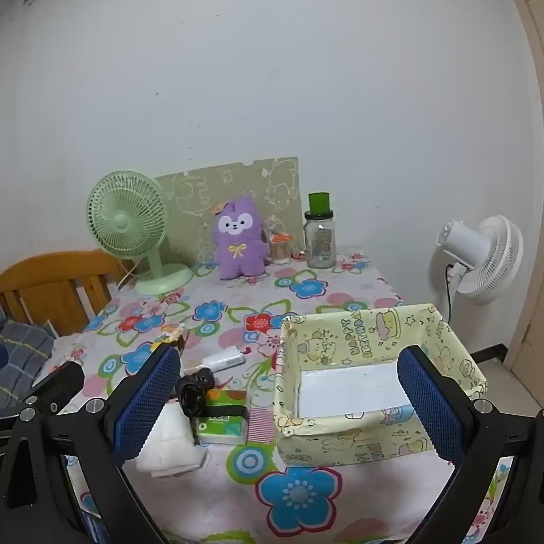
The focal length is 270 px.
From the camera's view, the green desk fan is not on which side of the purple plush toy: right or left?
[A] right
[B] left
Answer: A
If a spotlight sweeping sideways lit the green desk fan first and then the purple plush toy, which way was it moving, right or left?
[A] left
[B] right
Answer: B
